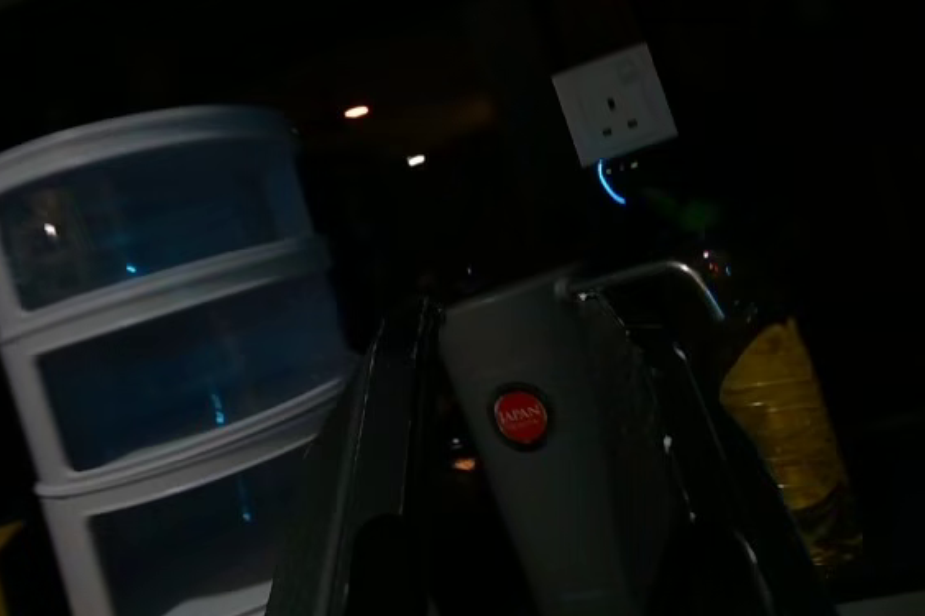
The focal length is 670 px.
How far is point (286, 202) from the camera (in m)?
0.524
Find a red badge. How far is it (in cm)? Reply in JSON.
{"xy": [520, 413], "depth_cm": 44.3}
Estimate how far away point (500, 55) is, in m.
0.566
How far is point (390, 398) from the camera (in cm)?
7.9
